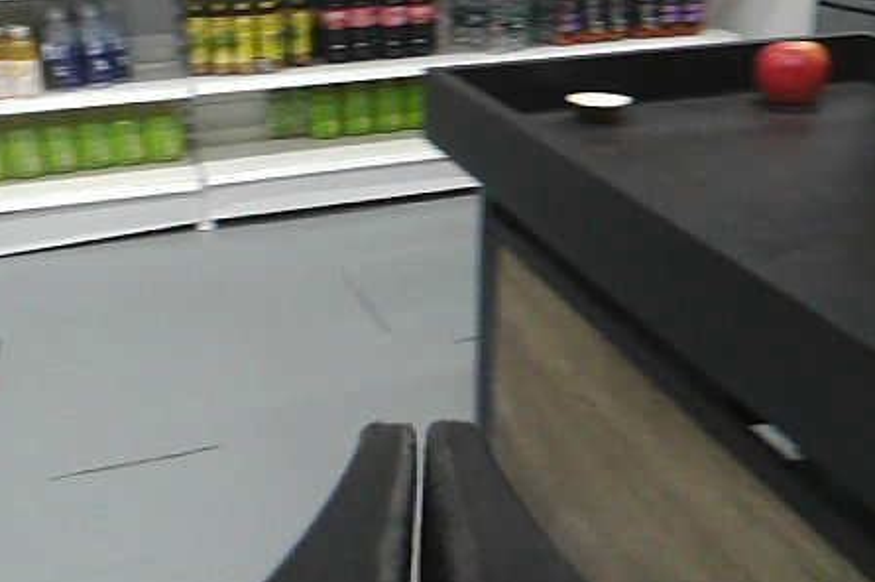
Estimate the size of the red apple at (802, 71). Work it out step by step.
Physical size ≈ 10.2 cm
Opposite edges: (754, 71), (830, 71)
Apparent size = 830 - 754 = 76 px
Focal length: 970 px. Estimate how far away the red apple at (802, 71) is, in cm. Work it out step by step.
Depth = focal length · physical size / apparent size = 970 · 10.2 / 76 = 130.2 cm
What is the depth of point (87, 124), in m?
2.946
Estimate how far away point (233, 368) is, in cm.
214.9
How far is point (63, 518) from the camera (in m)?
1.680
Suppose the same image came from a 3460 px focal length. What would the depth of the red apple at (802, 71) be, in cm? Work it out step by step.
Depth = focal length · physical size / apparent size = 3460 · 10.2 / 76 = 464.4 cm
